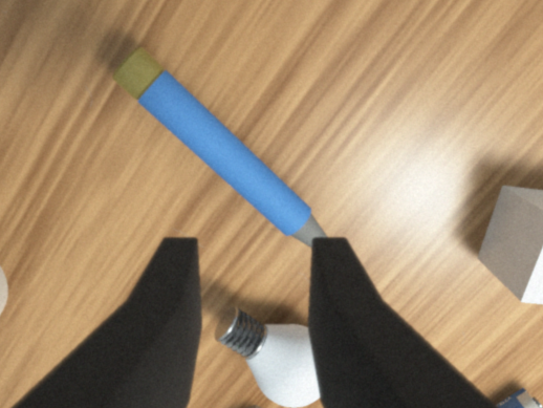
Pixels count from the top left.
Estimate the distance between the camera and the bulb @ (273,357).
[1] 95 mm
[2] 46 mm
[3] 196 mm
3
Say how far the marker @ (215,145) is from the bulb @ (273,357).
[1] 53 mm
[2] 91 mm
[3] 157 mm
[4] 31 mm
2
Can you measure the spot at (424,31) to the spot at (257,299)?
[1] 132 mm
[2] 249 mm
1
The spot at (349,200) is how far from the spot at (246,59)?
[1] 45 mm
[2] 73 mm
2
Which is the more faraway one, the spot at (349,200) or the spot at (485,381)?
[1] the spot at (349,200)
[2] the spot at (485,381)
2
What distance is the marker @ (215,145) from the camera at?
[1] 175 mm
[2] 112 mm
1
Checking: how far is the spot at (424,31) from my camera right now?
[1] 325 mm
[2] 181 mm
2
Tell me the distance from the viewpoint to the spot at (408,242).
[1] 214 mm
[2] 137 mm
1
